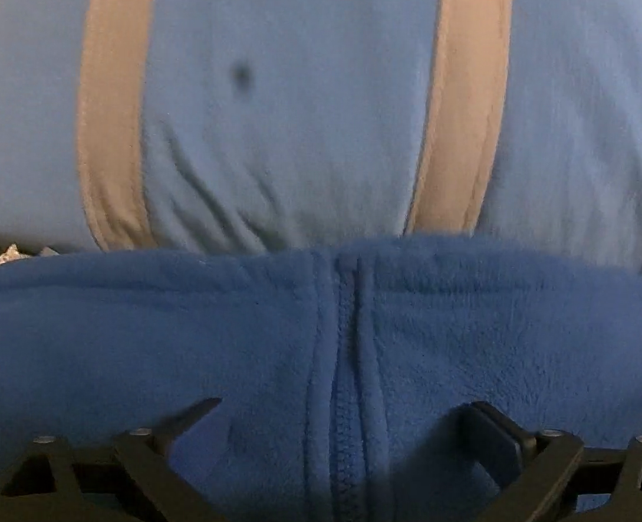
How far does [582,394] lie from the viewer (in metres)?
0.125

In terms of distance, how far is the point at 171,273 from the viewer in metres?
0.165

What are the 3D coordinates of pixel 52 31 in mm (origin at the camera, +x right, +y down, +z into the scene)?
(-161, -142, 197)

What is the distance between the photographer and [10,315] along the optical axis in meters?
0.145

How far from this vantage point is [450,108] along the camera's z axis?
0.213 metres

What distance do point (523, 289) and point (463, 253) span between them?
2.9cm

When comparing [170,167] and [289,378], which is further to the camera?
[170,167]

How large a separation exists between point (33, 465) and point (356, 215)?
0.194 metres

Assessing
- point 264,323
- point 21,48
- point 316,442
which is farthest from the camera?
point 21,48

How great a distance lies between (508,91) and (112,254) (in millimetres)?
214

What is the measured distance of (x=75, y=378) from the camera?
0.120m

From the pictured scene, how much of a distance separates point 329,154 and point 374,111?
3.3 centimetres

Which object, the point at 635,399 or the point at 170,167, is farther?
the point at 170,167

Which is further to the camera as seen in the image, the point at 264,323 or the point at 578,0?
the point at 578,0

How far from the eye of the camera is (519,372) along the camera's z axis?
5.16 inches

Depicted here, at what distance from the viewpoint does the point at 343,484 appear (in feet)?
0.346

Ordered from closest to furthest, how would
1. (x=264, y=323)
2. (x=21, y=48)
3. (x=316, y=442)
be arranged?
1. (x=316, y=442)
2. (x=264, y=323)
3. (x=21, y=48)

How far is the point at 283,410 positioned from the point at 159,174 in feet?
0.516

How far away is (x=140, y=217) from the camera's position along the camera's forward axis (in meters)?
0.235

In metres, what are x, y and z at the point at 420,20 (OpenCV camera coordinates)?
(0.051, -0.131, 0.205)

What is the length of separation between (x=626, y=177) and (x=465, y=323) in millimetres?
167

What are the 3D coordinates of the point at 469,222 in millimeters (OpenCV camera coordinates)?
(82, -23, 232)

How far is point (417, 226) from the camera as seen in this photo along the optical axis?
9.28 inches
